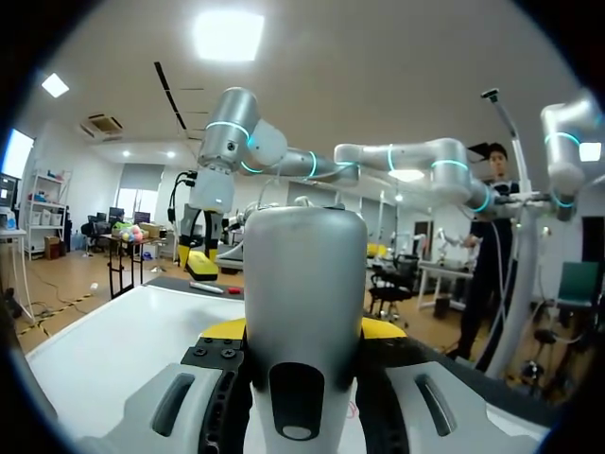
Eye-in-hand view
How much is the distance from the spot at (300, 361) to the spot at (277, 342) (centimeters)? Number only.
1.2
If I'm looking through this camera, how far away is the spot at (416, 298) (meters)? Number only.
3.512
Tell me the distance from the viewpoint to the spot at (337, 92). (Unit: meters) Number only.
1.889
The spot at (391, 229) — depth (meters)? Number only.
4.962
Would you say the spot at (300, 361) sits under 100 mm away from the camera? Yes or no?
yes
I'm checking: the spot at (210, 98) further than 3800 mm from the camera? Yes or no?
no
